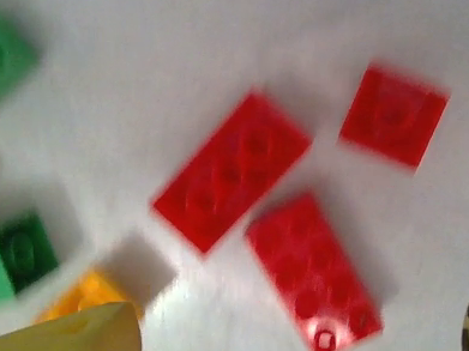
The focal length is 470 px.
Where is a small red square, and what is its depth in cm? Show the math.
Position in the image: (392, 117)
Edges: (354, 98), (433, 132)
Apparent size = √((433 − 354)² + (132 − 98)²) = 86 px
Real size ≈ 3.2 cm
Distance = focal length × real size / apparent size = 470 × 3.2 / 86 = 17.5 cm
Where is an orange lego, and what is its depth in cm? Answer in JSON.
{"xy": [95, 290], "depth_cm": 19.9}
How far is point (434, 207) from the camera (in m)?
0.20
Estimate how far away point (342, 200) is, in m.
0.20
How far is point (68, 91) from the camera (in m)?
0.21
